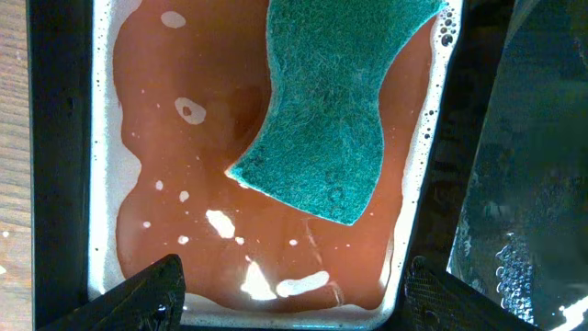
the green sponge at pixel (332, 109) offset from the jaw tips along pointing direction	6 cm.
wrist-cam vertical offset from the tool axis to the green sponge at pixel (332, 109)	4 cm up.
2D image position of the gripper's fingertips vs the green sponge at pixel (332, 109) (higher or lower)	Lower.
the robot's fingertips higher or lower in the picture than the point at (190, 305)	Higher.
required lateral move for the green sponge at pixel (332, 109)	Right.
